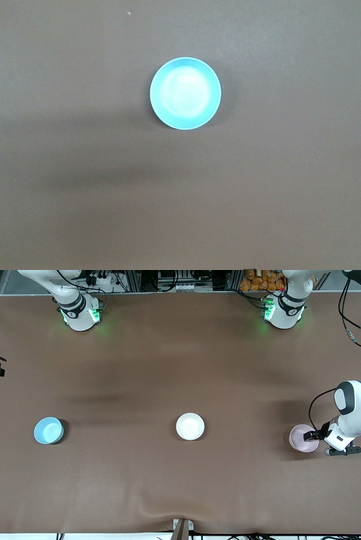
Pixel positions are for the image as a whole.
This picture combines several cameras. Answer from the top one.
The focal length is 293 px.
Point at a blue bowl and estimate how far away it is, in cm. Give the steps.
Pixel: (186, 92)
Endpoints: (185, 57), (185, 130)
Size in the image = 130 - 57 = 73 px
True size ≈ 12.3 cm
Distance from the camera = focal length × true size / size in the image = 293 × 12.3 / 73 = 49.4 cm
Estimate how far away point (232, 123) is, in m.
0.548
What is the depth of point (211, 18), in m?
0.493
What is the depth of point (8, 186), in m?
0.598
